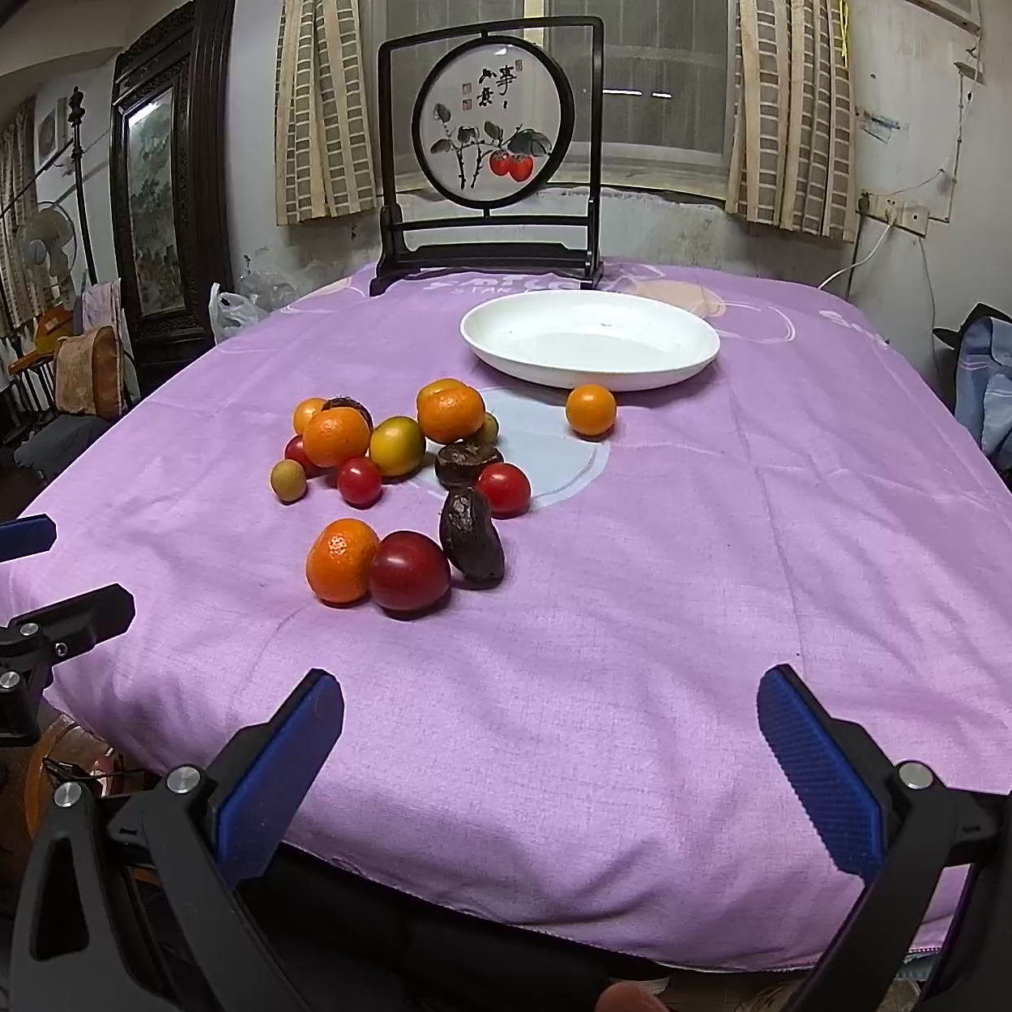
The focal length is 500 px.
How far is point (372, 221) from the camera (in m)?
1.24
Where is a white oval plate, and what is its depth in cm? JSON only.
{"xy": [557, 338], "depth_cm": 50.3}
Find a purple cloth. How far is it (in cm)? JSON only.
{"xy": [552, 755], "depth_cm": 16.7}
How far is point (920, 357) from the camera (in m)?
1.12
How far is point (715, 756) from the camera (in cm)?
16.3
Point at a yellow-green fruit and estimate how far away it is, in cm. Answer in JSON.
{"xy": [399, 447], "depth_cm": 30.3}
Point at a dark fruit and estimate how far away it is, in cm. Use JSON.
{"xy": [471, 543], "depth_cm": 23.1}
